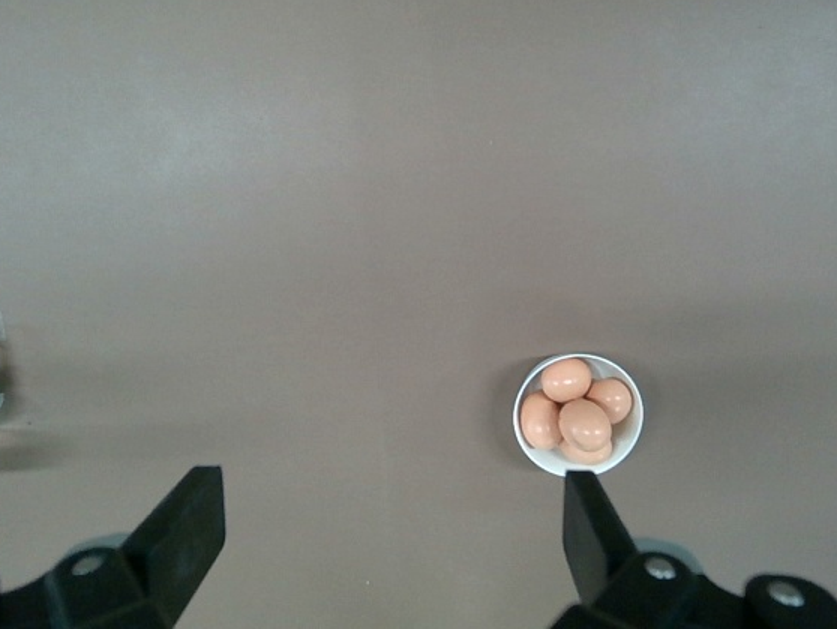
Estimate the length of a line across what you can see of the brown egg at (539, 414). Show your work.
Physical span ~ 4.9 cm
Opposite edges: (537, 392), (543, 447)
Apparent span = sqrt((543 - 537)**2 + (447 - 392)**2) = 55 px
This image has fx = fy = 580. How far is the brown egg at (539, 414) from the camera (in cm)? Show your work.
Depth = focal length * physical span / apparent span = 580 * 4.9 / 55 = 51.7 cm
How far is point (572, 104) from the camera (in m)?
0.536
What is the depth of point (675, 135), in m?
0.537
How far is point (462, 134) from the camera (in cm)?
54.3
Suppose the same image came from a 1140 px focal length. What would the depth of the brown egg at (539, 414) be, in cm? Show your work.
Depth = focal length * physical span / apparent span = 1140 * 4.9 / 55 = 101.6 cm
